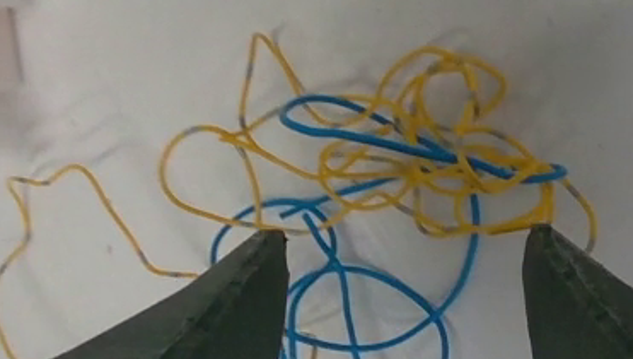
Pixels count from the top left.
Q1. Need the farther of the spot at pixel column 238, row 221 and the spot at pixel column 577, row 279 from the camera.
A1. That would be the spot at pixel column 238, row 221.

Q2. Give me the range from the camera to the spot at pixel column 476, row 135.
A2. Somewhere near 189 millimetres.

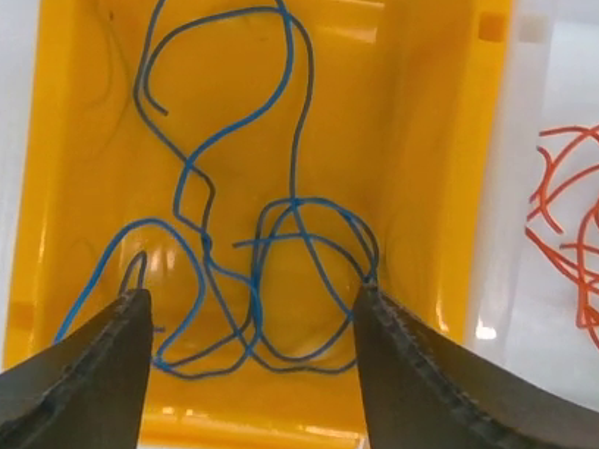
Q3. Need the farther of the spot at pixel column 222, row 53 and the spot at pixel column 126, row 338 from the camera.
A3. That would be the spot at pixel column 222, row 53.

Q4. Give me the range from the camera to the spot at pixel column 125, row 392.
A4. Somewhere near 116 millimetres.

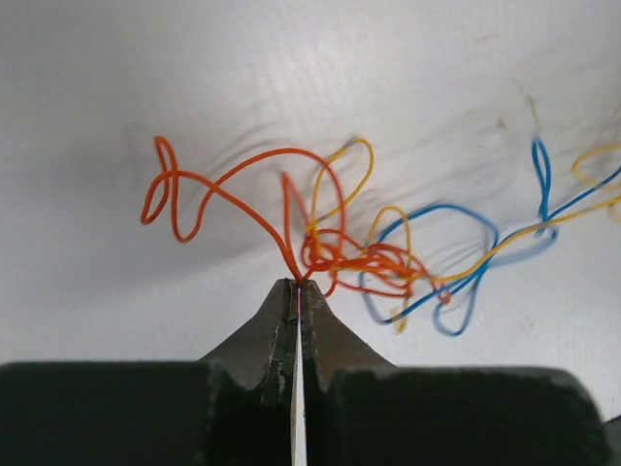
Q5. Need the farther of the spot at pixel column 147, row 294 and the spot at pixel column 503, row 349 from the camera.
A5. That would be the spot at pixel column 503, row 349.

Q6. Give me the range from the camera to the spot at pixel column 41, row 295.
A6. Somewhere near 166 millimetres.

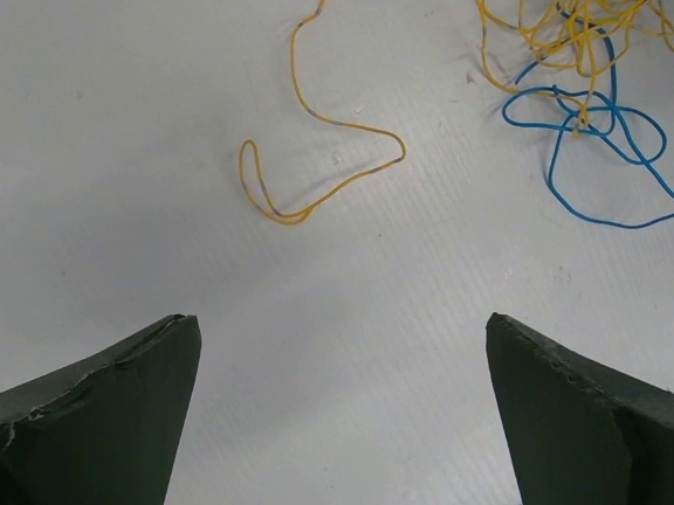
Q7. Need the farther of the spot at pixel column 68, row 152 and the spot at pixel column 589, row 309 from the camera.
A7. That would be the spot at pixel column 589, row 309.

Q8. Give me the range from the camera to the spot at pixel column 245, row 302.
A8. Somewhere near 260 millimetres.

